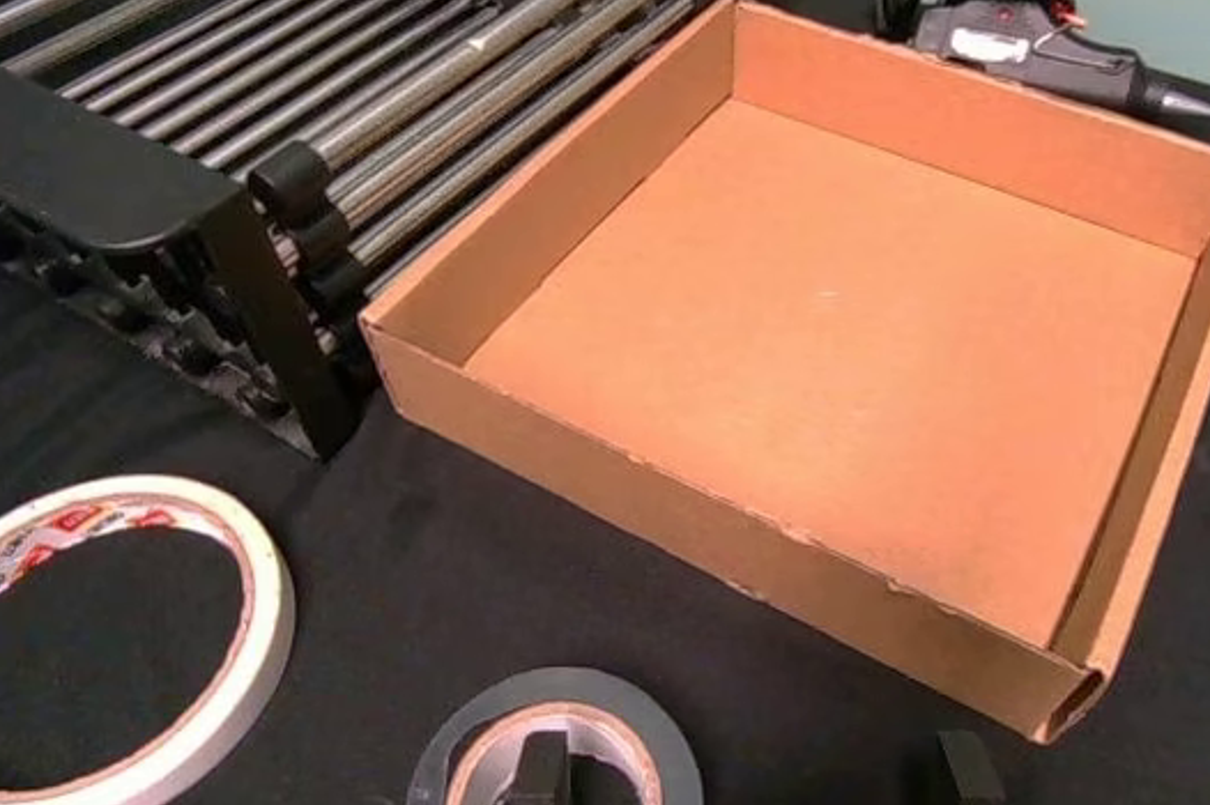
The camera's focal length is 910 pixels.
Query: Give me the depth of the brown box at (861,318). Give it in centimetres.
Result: Approx. 29.2 centimetres
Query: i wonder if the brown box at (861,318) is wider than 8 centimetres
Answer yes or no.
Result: Yes
